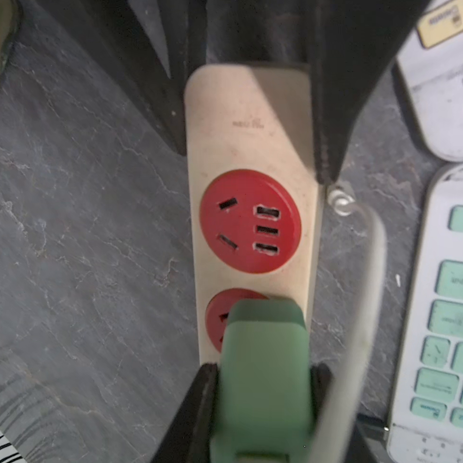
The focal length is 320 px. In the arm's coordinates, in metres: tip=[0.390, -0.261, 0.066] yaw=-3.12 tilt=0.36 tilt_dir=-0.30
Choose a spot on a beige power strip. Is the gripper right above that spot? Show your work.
Beige power strip: pixel (248, 105)
Where the gripper would land: (266, 374)
Gap right in the image ≈ -0.013 m
Gap up in the image ≈ 0.070 m
Image right, in the arm's axes = (cos(yaw), sin(yaw)) = (cos(-3.12), sin(-3.12)) = (-1.000, -0.022)
Image up, in the arm's axes = (-sin(yaw), cos(yaw)) = (0.022, -1.000)
Move = gap right × image right + gap up × image up = -0.013 × (-1.000, -0.022) + 0.070 × (0.022, -1.000) = (0.015, -0.070) m
Target = tip + move = (0.390, -0.261) + (0.015, -0.070) = (0.405, -0.331) m
Length of the move = √(0.015² + (-0.070)²) = 0.072 m
Lined up (within 0.02 m)? 0.072 ≥ 0.02, so no
